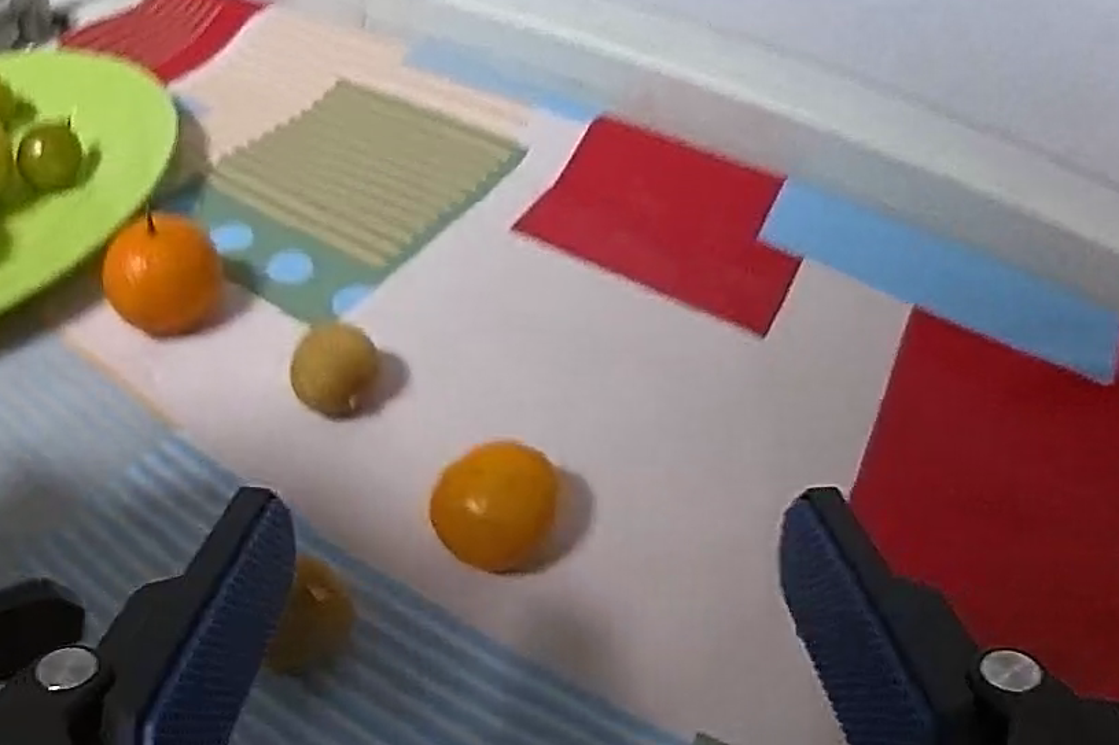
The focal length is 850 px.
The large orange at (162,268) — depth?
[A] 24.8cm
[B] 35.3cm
A
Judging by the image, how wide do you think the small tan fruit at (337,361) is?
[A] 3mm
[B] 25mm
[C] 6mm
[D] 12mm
B
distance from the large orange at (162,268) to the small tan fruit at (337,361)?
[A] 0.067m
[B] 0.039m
A
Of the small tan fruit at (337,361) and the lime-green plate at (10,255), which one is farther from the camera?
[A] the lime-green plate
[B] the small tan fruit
A
